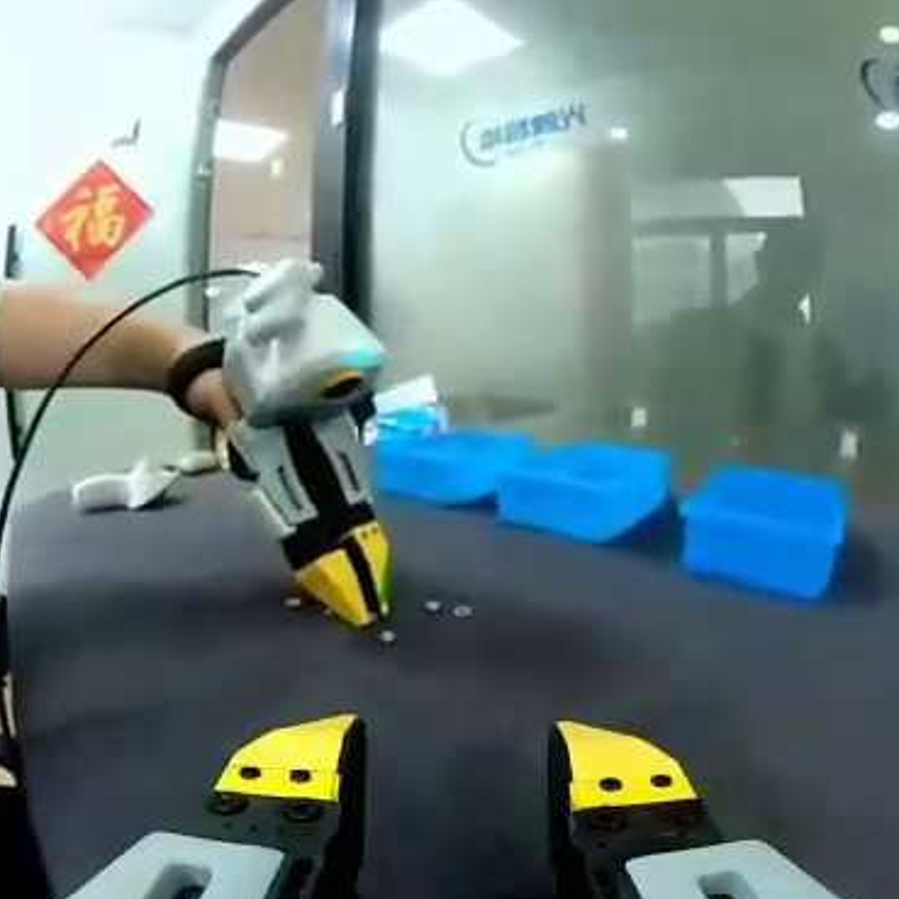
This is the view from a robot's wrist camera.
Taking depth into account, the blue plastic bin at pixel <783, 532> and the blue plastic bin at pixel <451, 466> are 315 mm apart.
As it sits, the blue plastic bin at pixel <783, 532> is 50 mm tall.
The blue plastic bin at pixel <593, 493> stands 51 mm high.
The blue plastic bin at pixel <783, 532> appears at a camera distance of 289 mm.
